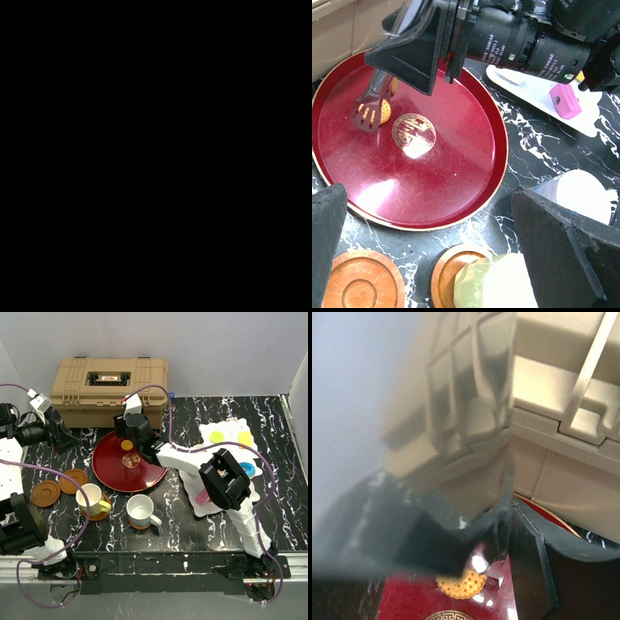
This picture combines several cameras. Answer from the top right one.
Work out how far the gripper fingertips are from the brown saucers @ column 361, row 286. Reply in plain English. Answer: 0.245m from the fingertips.
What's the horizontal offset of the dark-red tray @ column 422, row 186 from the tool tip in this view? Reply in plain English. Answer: 0.012m left, more or less.
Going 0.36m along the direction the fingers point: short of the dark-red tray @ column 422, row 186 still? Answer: No
